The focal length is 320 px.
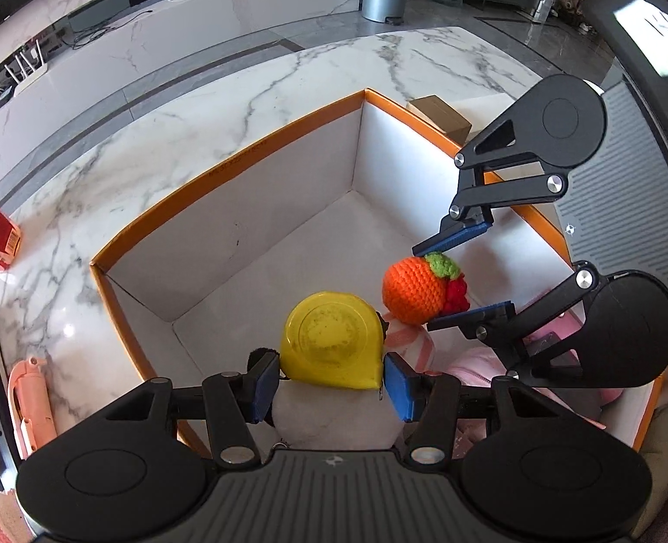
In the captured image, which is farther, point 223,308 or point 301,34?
point 301,34

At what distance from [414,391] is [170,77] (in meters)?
1.54

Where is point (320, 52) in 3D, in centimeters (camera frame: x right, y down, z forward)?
(-2.1, -36.0, 44.6)

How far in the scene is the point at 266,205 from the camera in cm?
22.7

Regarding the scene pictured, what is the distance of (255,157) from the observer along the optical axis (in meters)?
0.18

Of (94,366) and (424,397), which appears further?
(94,366)

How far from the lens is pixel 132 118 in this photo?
98.5 cm

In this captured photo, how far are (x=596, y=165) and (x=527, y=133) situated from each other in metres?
0.03

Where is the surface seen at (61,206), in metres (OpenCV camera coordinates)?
(-0.344, -0.086, 0.298)

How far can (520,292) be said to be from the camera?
0.686ft

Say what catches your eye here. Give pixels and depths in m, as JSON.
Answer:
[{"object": "crochet orange", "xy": [413, 291], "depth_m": 0.171}, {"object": "tape", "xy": [333, 341], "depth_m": 0.151}, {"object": "orange-rimmed box", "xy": [229, 165], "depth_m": 0.172}, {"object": "marble counter", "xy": [159, 137], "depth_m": 0.346}]

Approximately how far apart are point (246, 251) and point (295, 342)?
120mm

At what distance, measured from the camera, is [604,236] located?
86 mm

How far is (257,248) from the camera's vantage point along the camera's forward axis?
0.26m

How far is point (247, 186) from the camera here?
0.20m

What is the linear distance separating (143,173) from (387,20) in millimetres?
1773

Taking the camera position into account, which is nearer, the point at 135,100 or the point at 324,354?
the point at 324,354

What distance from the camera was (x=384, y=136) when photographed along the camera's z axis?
0.23m
